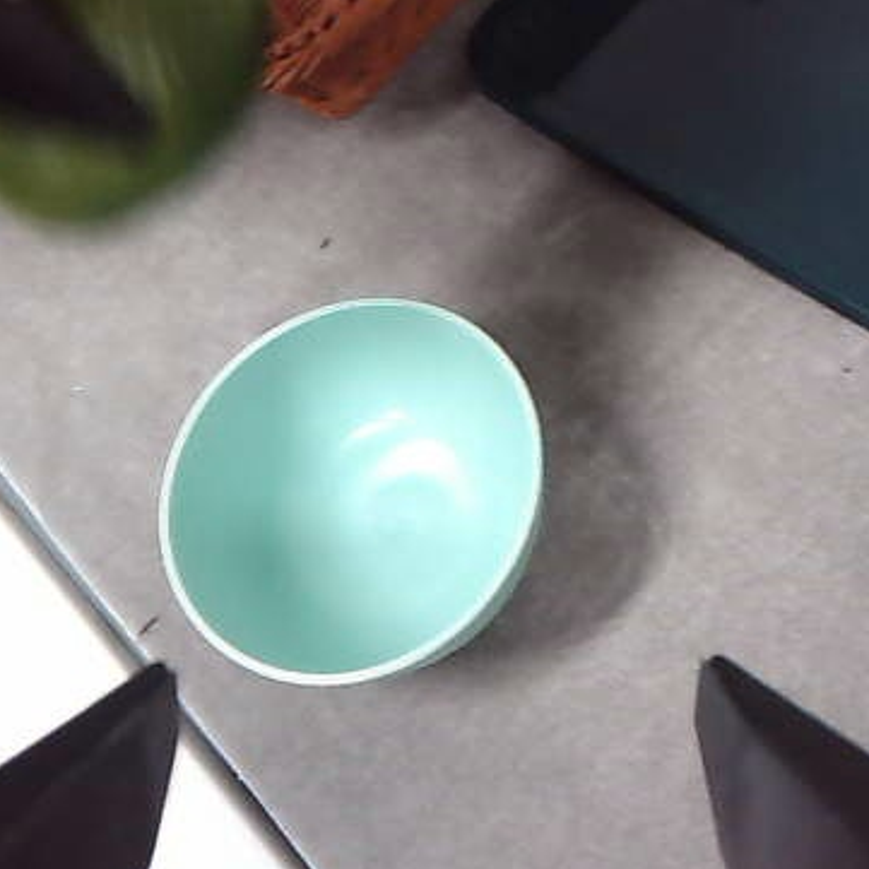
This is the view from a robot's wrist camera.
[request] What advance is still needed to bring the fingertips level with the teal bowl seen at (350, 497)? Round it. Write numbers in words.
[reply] Twenty-three centimetres
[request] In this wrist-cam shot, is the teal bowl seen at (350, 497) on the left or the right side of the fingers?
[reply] Left
